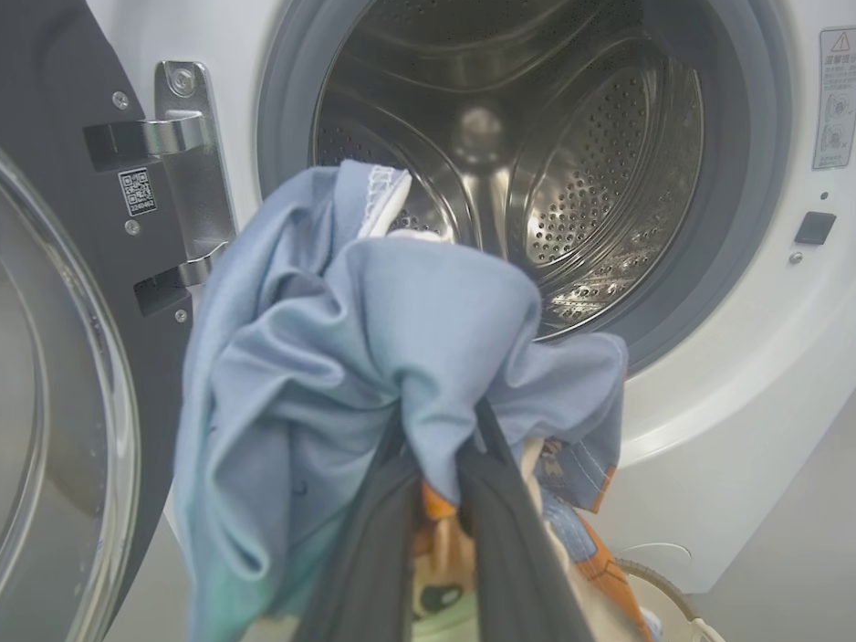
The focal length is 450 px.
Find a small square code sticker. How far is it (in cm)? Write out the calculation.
Pixel: (136, 190)
Opposite edges: (131, 170), (143, 214)
Span in the image = sqrt((143 - 131)^2 + (214 - 170)^2) = 46 px
True span: about 2.1 cm
Distance = focal length * true span / span in the image = 450 * 2.1 / 46 = 20.5 cm
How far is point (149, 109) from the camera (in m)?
0.24
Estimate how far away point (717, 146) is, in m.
0.31
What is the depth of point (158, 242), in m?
0.23
